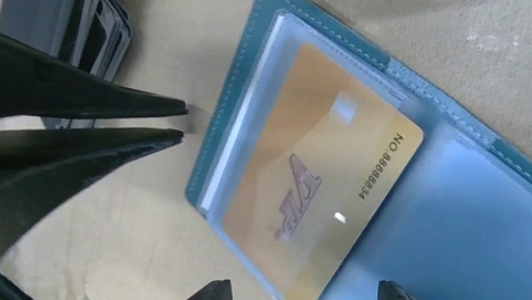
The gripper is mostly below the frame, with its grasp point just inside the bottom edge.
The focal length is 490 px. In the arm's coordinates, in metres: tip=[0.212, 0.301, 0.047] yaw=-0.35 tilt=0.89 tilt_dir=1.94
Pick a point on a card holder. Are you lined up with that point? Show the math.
Card holder: at (494, 243)
Going straight down, the gripper lands at: (346, 277)
Error right in the image ≈ 0.048 m
Error up in the image ≈ 0.018 m
Image right, in the arm's axes = (cos(yaw), sin(yaw)) = (cos(-0.35), sin(-0.35)) = (0.939, -0.343)
Image up, in the arm's axes = (-sin(yaw), cos(yaw)) = (0.343, 0.939)
Move = error right * image right + error up * image up = 0.048 * (0.939, -0.343) + 0.018 * (0.343, 0.939) = (0.051, 0.000) m
New position = tip + move = (0.212, 0.301) + (0.051, 0.000) = (0.263, 0.301) m
Length of the move = sqrt(0.051^2 + 0.000^2) = 0.051 m
Lined up (within 0.02 m)? 0.051 >= 0.02, so no
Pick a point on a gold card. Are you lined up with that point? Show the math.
Gold card: at (336, 142)
Going straight down, the gripper lands at: (346, 277)
Error right in the image ≈ -0.003 m
Error up in the image ≈ 0.046 m
Image right, in the arm's axes = (cos(yaw), sin(yaw)) = (cos(-0.35), sin(-0.35)) = (0.939, -0.343)
Image up, in the arm's axes = (-sin(yaw), cos(yaw)) = (0.343, 0.939)
Move = error right * image right + error up * image up = -0.003 * (0.939, -0.343) + 0.046 * (0.343, 0.939) = (0.013, 0.044) m
New position = tip + move = (0.212, 0.301) + (0.013, 0.044) = (0.225, 0.345) m
Length of the move = sqrt(0.013^2 + 0.044^2) = 0.046 m
Lined up (within 0.02 m)? 0.046 >= 0.02, so no
